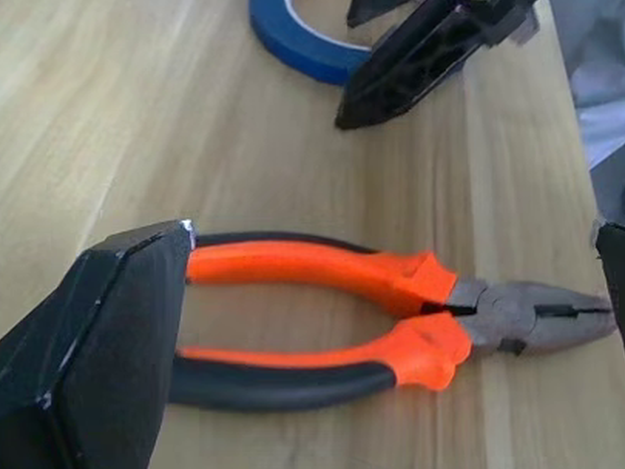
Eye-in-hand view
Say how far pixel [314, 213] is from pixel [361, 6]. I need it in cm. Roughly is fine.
Approx. 11 centimeters
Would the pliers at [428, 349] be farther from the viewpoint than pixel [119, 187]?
No
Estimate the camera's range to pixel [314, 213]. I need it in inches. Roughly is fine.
Approx. 9 inches
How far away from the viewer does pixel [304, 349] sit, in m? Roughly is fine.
Approx. 0.20 meters
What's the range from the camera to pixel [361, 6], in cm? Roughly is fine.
Approx. 28 centimeters
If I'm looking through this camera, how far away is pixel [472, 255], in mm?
Approx. 228 millimeters
